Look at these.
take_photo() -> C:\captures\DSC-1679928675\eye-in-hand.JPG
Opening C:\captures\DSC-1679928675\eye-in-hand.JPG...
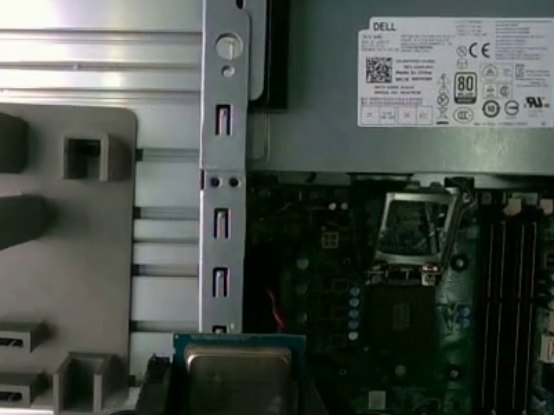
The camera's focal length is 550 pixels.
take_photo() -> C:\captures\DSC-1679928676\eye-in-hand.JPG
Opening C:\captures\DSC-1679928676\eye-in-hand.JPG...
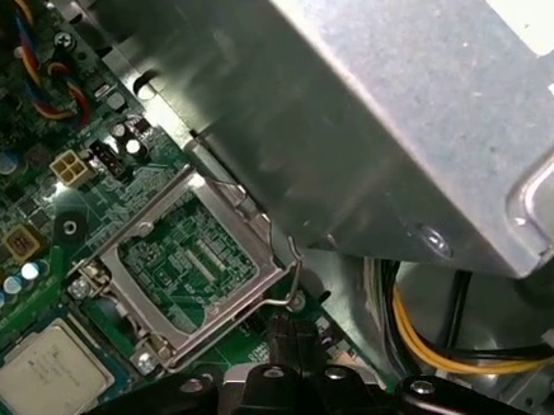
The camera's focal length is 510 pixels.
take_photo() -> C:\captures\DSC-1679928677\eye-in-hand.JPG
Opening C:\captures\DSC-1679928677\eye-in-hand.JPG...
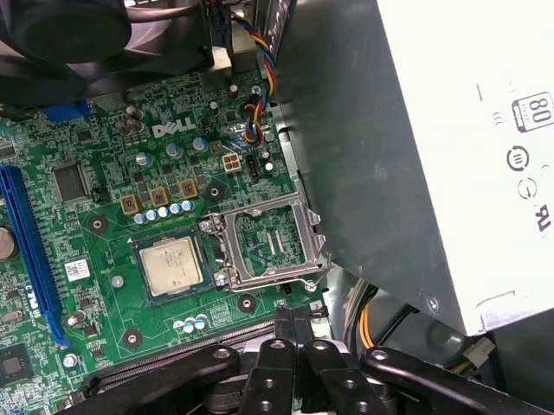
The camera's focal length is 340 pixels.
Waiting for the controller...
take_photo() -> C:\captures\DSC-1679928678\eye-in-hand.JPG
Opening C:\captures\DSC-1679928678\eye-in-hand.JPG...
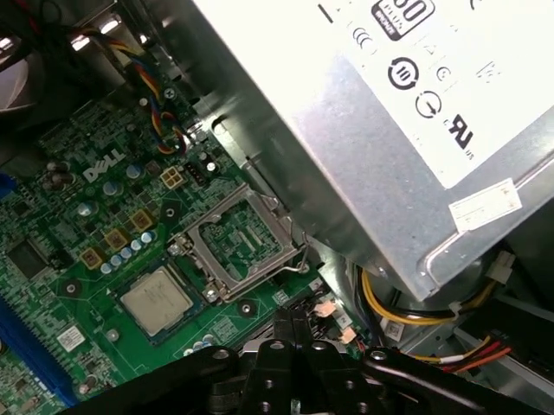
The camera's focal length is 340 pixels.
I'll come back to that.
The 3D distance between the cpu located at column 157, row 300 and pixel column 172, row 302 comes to 9mm.
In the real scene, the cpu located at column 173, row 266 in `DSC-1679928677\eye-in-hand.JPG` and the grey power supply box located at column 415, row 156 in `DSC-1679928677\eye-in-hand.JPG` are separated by 165mm, point to point.
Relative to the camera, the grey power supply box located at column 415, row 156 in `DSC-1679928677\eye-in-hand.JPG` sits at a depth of 88mm.
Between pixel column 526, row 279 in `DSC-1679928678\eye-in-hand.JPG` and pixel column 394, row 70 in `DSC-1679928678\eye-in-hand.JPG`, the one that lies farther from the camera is pixel column 526, row 279 in `DSC-1679928678\eye-in-hand.JPG`.
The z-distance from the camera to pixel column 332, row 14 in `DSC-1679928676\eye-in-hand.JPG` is 53mm.
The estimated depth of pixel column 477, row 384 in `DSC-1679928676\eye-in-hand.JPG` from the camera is 209mm.
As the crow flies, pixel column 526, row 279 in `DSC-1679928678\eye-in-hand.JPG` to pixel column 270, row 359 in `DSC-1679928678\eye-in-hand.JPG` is 206mm.
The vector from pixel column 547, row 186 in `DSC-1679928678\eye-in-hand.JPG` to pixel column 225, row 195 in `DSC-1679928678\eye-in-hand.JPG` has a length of 163mm.
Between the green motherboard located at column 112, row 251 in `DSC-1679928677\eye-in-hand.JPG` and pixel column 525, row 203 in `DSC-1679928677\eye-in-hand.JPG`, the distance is 210mm.
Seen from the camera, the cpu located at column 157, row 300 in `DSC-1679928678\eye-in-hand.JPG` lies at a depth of 203mm.
